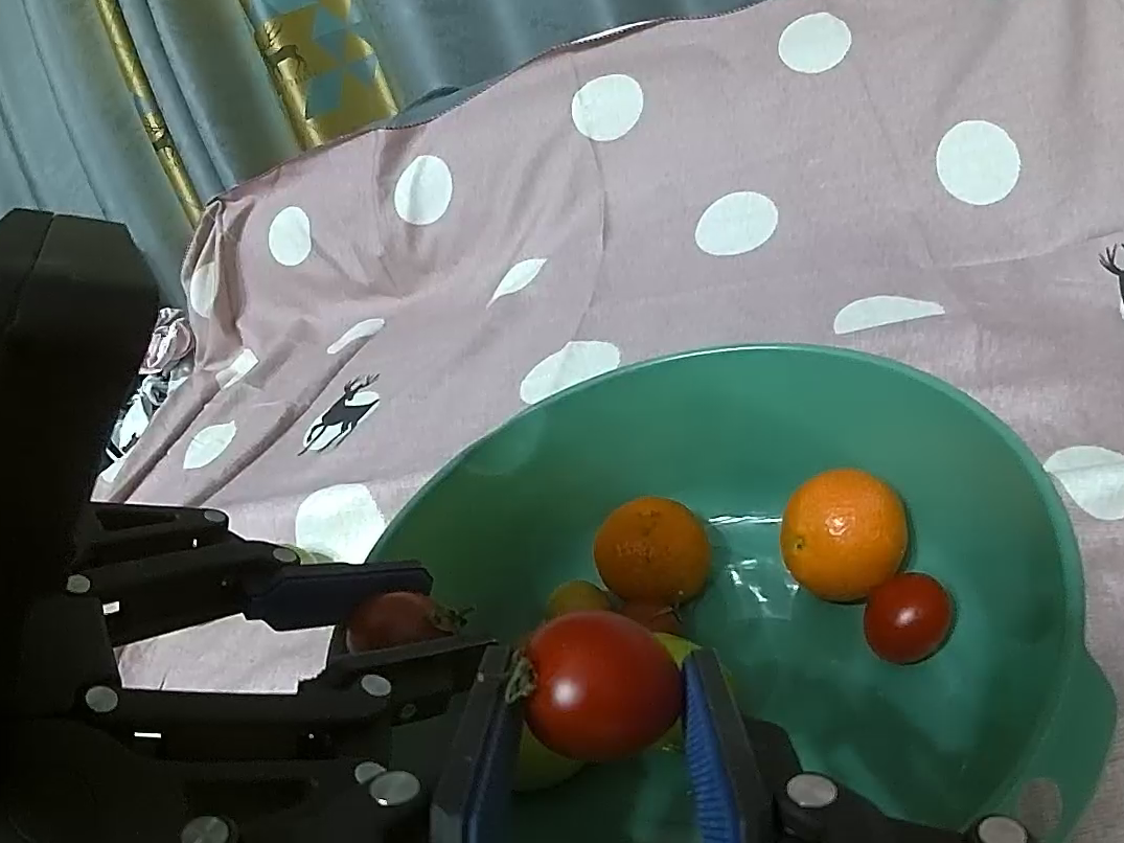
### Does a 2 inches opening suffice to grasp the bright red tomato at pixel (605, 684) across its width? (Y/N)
Y.

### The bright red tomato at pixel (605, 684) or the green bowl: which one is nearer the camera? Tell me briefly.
The bright red tomato is closer to the camera.

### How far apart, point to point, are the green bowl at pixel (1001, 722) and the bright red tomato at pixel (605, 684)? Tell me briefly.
Estimated: 4.8 inches.

